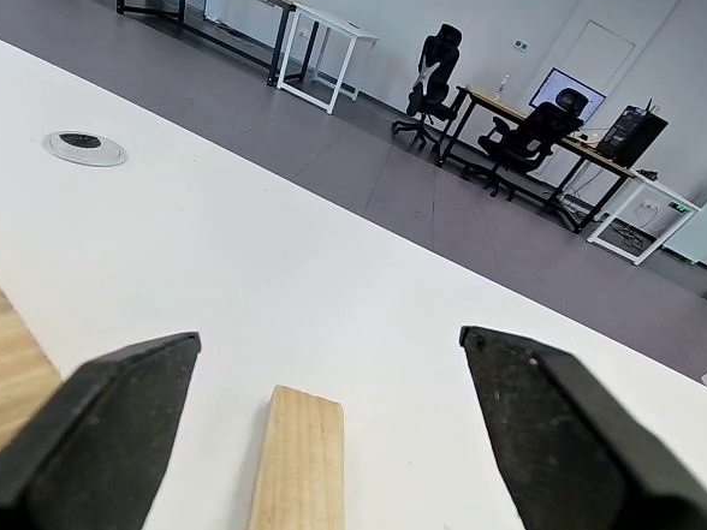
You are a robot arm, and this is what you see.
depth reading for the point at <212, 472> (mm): 137
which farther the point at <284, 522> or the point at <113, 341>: point at <113, 341>
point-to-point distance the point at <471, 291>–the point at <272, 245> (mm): 189
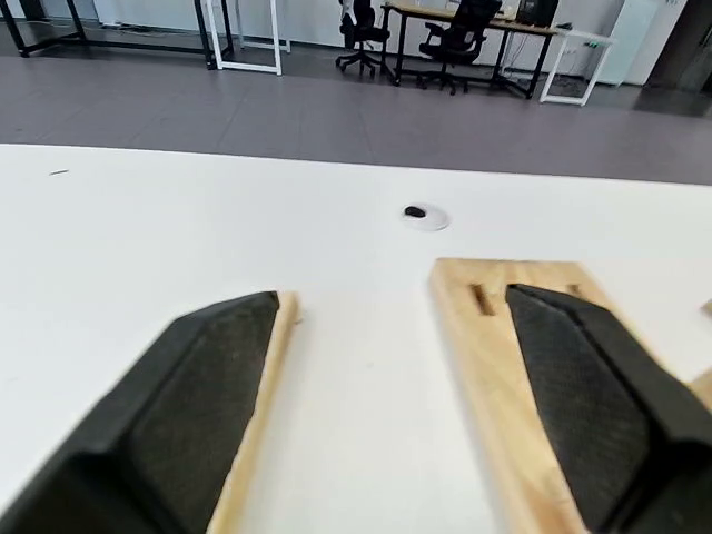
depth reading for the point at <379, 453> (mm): 207
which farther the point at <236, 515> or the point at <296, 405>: point at <296, 405>
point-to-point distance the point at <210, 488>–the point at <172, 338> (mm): 30
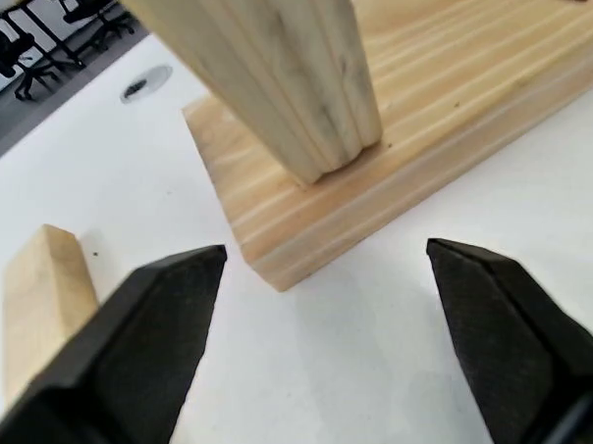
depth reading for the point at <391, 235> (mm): 139
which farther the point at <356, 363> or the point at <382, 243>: point at <382, 243>
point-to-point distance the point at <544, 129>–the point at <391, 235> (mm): 91
